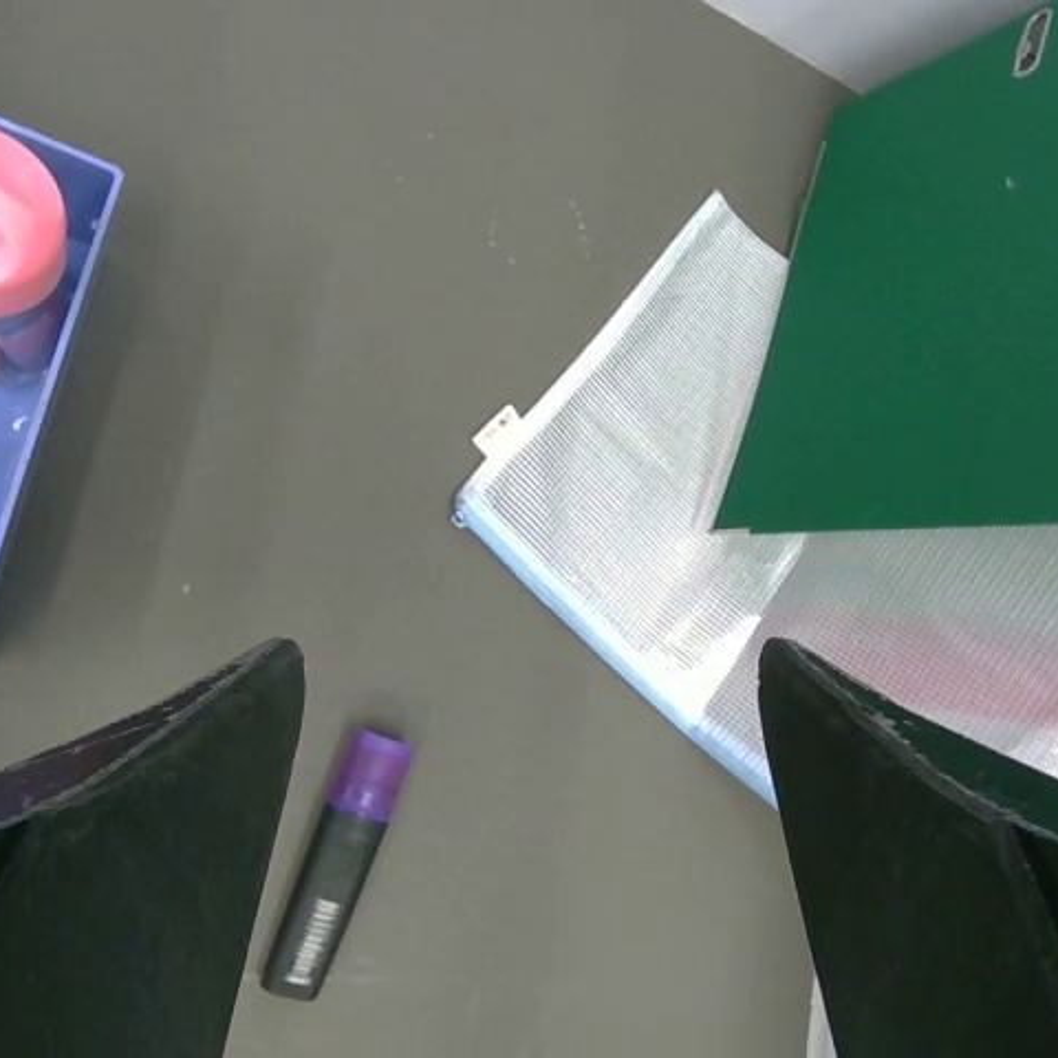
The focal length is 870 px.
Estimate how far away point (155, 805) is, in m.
0.091
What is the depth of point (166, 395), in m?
0.342
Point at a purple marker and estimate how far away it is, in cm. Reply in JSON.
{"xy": [362, 799], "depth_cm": 34.7}
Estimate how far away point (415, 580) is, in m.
0.382
